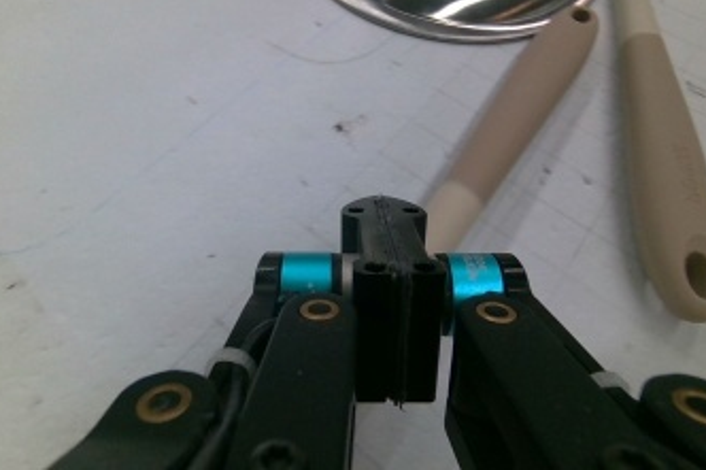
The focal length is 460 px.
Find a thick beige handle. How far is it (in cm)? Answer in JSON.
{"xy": [545, 71], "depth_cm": 17.2}
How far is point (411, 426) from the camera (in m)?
0.119
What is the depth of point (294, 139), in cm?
16.7
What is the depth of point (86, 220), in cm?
14.8
